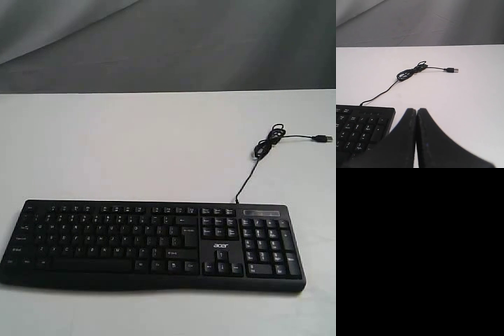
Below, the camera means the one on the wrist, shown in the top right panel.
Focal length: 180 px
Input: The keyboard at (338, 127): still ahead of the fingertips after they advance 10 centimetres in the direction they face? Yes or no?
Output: Yes
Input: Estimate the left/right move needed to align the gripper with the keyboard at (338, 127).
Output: Left by 13.8 centimetres
